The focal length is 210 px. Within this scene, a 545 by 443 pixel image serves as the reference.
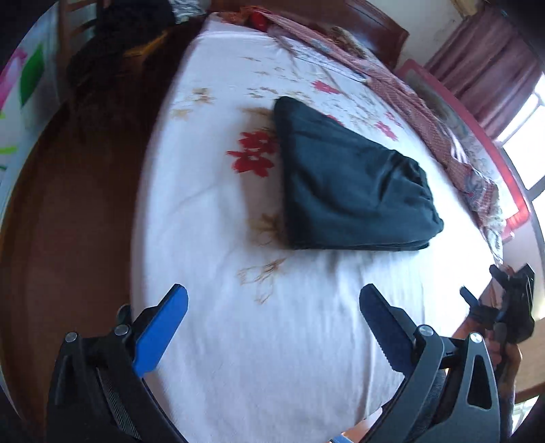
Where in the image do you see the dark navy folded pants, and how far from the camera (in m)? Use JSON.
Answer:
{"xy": [350, 184], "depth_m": 0.251}

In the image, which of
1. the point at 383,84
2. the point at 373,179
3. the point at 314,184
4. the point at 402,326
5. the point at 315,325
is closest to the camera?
the point at 402,326

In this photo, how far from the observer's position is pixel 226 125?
27.6 centimetres

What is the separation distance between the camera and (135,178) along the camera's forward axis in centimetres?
68.6

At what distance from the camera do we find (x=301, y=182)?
0.229 m

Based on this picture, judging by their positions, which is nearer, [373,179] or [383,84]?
[373,179]

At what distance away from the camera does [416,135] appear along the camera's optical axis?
2.382ft

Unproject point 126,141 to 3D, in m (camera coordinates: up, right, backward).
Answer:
(0.408, -0.671, -0.731)

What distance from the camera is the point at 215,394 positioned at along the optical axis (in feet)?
0.445

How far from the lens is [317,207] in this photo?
219 millimetres

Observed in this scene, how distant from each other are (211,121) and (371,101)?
2.425 feet

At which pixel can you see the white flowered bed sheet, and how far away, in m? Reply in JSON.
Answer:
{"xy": [289, 341], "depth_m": 0.181}

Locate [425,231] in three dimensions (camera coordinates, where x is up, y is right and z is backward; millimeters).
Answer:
(-3, 237, -262)

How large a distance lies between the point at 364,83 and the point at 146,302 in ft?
3.972

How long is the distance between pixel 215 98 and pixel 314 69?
567 millimetres

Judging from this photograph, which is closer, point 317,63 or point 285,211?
point 285,211

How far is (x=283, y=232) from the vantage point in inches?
9.15

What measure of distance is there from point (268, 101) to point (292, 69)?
1.052ft

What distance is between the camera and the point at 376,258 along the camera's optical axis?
0.272 metres
